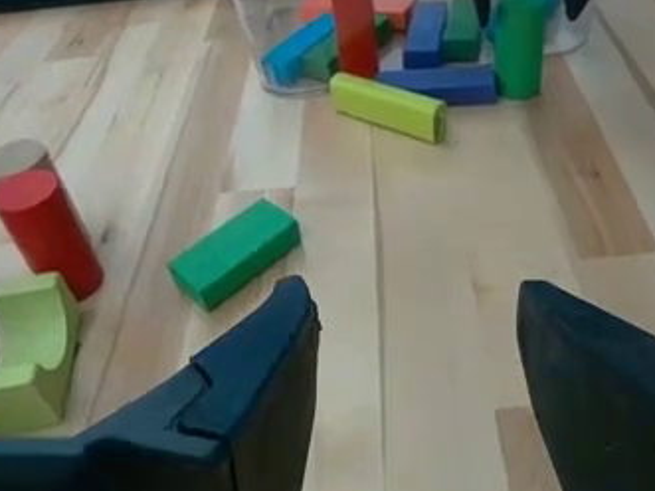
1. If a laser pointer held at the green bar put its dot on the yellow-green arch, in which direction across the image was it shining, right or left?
left
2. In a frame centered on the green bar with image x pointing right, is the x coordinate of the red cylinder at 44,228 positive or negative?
negative
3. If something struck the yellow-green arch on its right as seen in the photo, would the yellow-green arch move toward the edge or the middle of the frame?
the edge
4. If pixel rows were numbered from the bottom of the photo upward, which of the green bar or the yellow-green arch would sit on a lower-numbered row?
the yellow-green arch
